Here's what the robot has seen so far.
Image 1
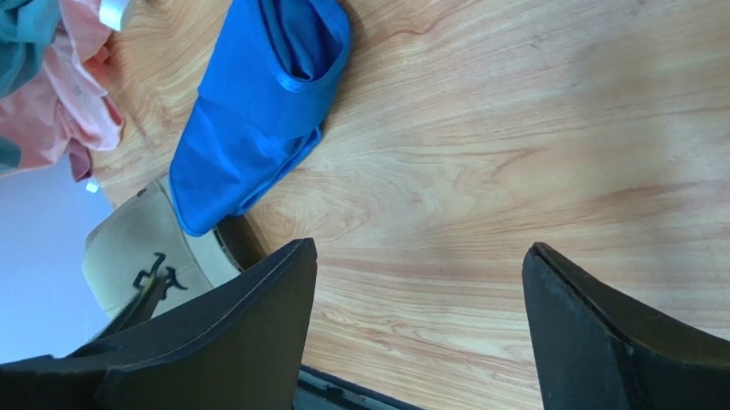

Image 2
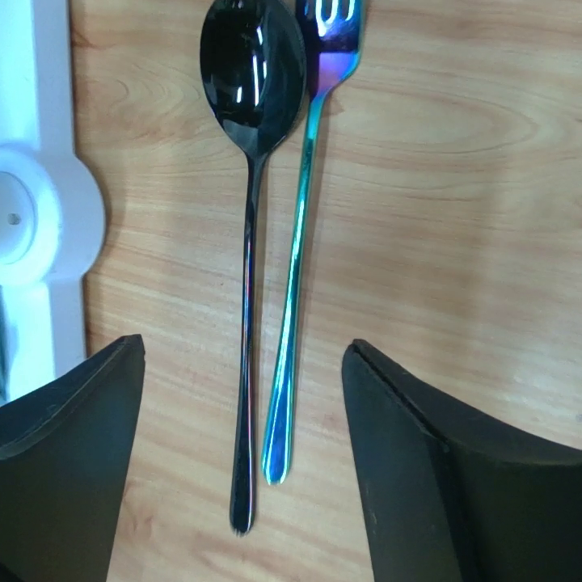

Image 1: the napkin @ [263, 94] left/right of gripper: left
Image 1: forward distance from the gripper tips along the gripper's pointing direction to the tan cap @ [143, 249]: 17.9 centimetres
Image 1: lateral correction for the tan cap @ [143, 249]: left
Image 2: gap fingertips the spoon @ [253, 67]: 9.2 centimetres
